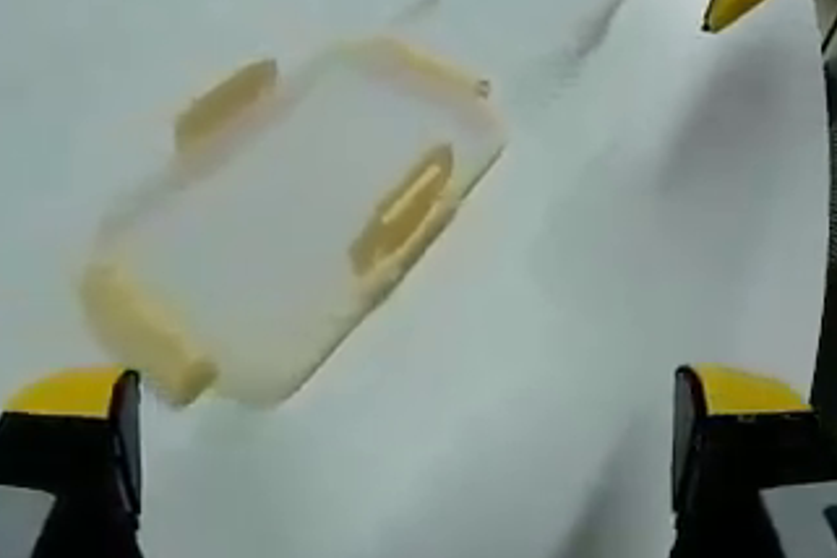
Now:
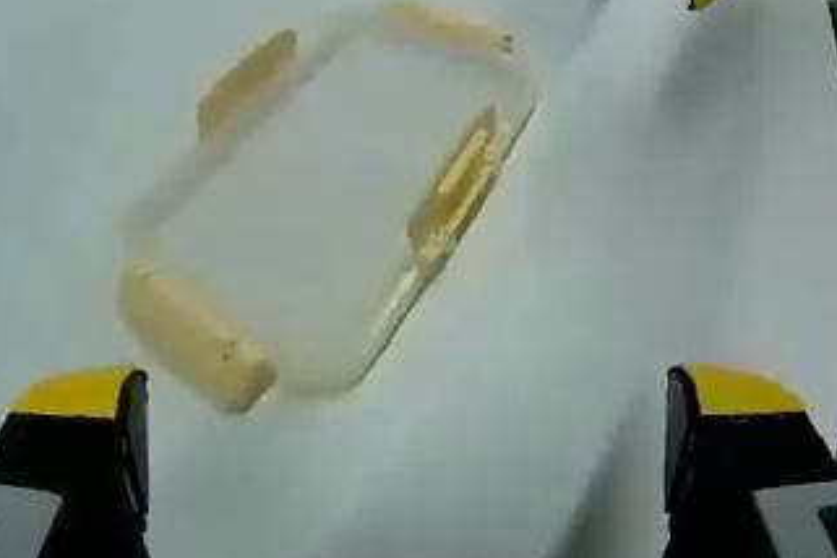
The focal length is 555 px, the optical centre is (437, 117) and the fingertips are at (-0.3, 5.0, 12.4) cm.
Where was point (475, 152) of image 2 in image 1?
[425, 186]
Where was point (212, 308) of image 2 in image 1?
[166, 309]
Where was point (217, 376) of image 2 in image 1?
[161, 370]
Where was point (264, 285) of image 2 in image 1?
[217, 293]
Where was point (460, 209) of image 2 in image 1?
[408, 240]
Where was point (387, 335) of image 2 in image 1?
[326, 350]
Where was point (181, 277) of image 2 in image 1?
[140, 280]
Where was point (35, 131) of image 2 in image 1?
[27, 134]
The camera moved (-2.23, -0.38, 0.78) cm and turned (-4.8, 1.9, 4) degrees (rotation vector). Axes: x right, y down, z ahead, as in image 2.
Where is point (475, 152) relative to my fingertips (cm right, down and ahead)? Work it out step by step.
Match in image 1: (425, 186)
Lens distortion: small
Without the rotation = (425, 186) rotated by (4.8, -1.9, -4) degrees = (410, 141)
Parallax in x = 410 - 475 = -65 px
Pixels from centre = 410 - 437 = -27 px
Depth = (focal length * move right - pixels from centre * move ahead) / parallax = (555 * (-2.23) - (-27) * 0.78) / (-65) = (-1237.65 - (-21.06)) / (-65) = -1216.59 / (-65) = 18.7 cm
Right of the camera = (x - centre x) * depth / focal length = (475 - 437) * 18.7 / 555 = 1.3 cm
Down from the camera = (y - centre y) * depth / focal length = (152 - 117) * 18.7 / 555 = 1.2 cm
Offset = (right, down, depth) - fingertips = (1.3, 1.2, 18.7) - (-0.3, 5.0, 12.4) = (1.6, -3.8, 6.3) cm
Between the fingers? no
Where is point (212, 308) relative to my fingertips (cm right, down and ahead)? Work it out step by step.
Match in image 1: (166, 309)
Lens distortion: too large to triangulate
Depth ~ 17.5 cm
Right of the camera ~ -7.9 cm
Down from the camera ~ 6.7 cm
Offset = (right, down, depth) - fingertips = (-7.9, 6.7, 17.5) - (-0.3, 5.0, 12.4) = (-7.6, 1.7, 5.1) cm
Between the fingers? no
